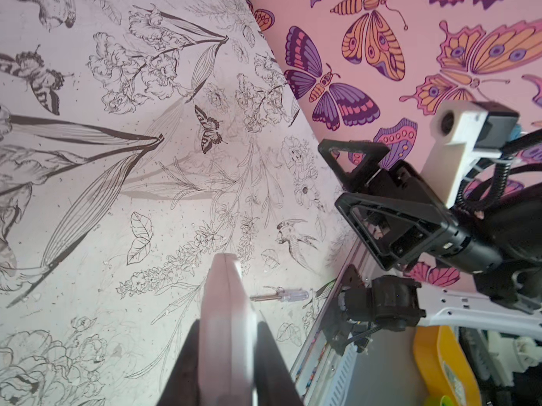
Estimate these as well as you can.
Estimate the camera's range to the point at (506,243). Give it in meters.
0.29
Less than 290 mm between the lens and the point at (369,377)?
no
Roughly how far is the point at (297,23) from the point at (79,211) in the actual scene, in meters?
0.70
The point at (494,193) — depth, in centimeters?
29
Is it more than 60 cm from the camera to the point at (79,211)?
no
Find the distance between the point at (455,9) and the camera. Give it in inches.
22
